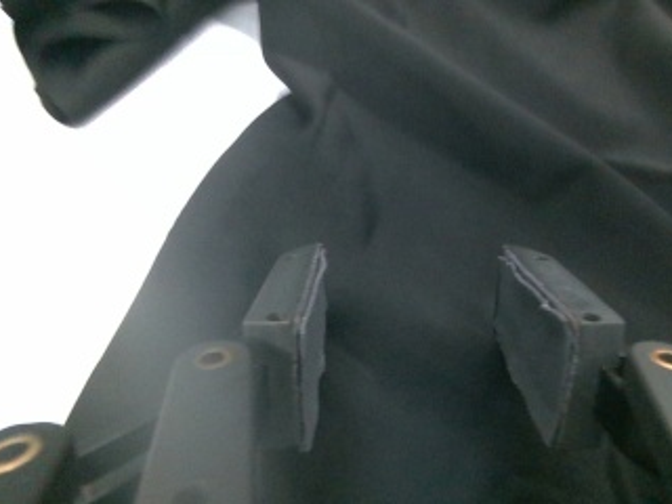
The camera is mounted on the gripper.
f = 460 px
Can you tell me whether the spot at pixel (343, 240) or the spot at pixel (248, 30) is closer to the camera? Reply in plain English. The spot at pixel (343, 240) is in front.
Less than 3 centimetres from the camera: is that where the spot at pixel (278, 402) is? No.
please estimate depth for the spot at pixel (234, 385)
In centimeters, please. Reply in plain English. Somewhere near 6.2 centimetres.
Give me the direct distance from the spot at pixel (643, 66) to the spot at pixel (40, 106). In centimeters, please. Reply in plain English. ~21.5 centimetres
distance camera the spot at pixel (370, 99)
In centimeters, please. Reply in plain English. 15.8 centimetres or so.
Let me check the distance from the spot at pixel (370, 99) to the spot at pixel (248, 30). In centimeters, please. Reply in plain English. approx 6.2 centimetres
